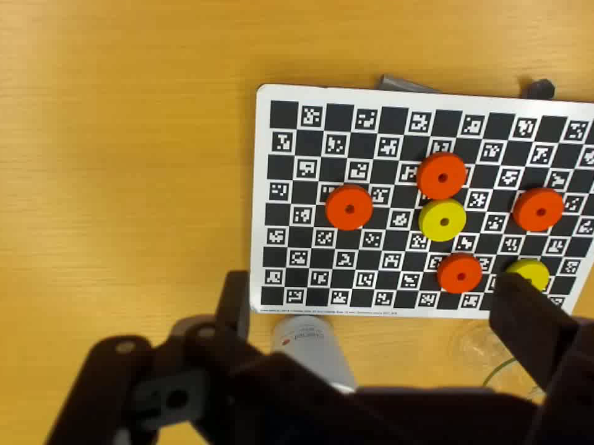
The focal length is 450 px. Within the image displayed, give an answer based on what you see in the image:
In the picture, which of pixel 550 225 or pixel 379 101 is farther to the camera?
pixel 550 225

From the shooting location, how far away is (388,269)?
1.293ft

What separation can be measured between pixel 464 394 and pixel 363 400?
0.02 metres

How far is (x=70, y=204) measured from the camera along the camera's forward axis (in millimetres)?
362

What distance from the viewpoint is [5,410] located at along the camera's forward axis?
440 millimetres

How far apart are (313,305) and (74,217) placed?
8.47 inches

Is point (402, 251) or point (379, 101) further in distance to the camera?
point (402, 251)

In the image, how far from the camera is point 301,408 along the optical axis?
0.269 feet

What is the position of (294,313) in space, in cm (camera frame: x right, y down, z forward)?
(-0.2, 8.2, 41.0)

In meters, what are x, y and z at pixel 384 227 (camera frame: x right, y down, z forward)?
(0.072, 0.004, 0.375)

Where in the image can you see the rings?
(430, 177)

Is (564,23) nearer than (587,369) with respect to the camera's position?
No

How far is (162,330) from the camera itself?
1.365 ft

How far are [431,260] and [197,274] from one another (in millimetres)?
203

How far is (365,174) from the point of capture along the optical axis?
353mm

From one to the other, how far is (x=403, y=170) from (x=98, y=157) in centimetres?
23.7

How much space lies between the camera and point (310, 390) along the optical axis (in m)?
0.09

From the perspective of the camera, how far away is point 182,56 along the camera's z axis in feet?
1.07
